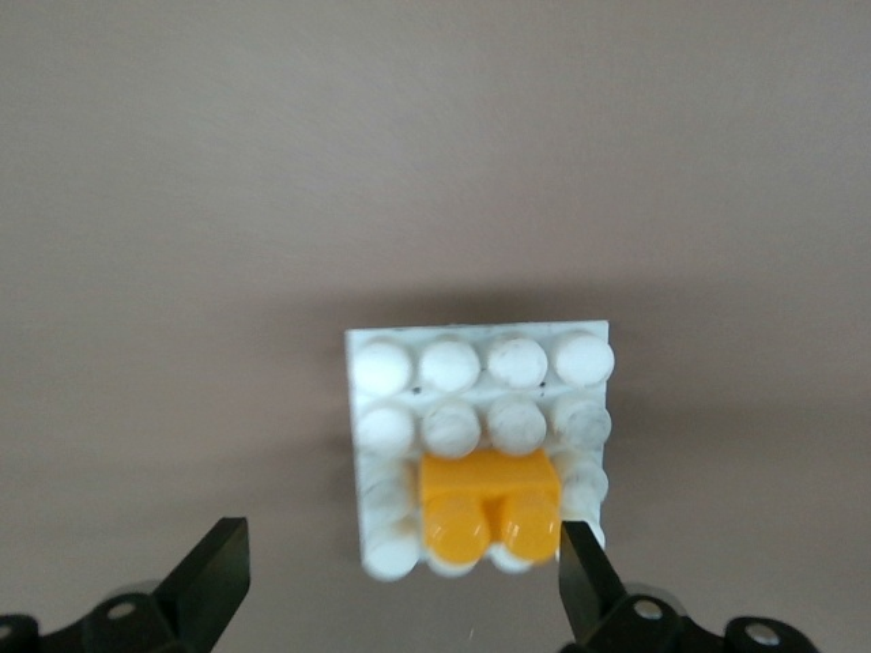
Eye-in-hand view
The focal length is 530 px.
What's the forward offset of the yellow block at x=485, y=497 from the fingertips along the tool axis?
0.040 m.
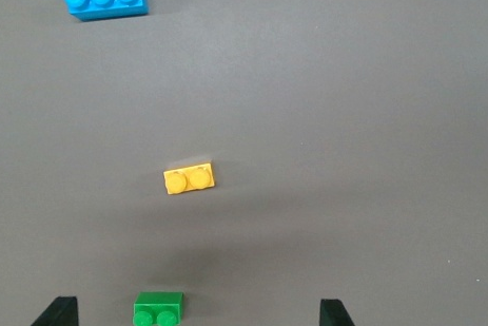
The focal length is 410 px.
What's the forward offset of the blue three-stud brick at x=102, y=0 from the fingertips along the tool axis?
0.356 m.
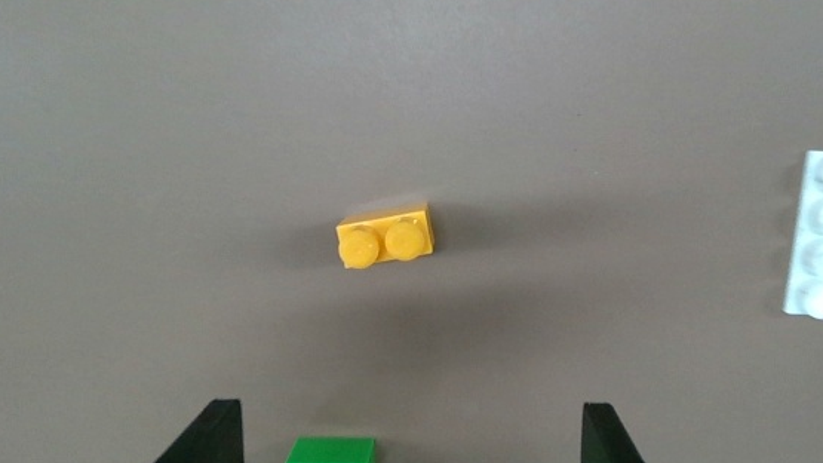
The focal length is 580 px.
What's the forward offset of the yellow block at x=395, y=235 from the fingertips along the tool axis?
0.226 m.
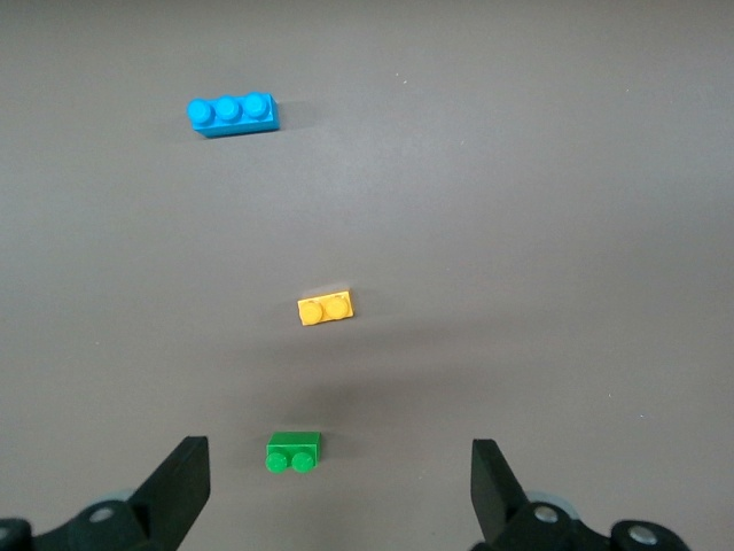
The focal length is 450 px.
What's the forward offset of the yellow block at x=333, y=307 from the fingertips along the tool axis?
0.371 m.
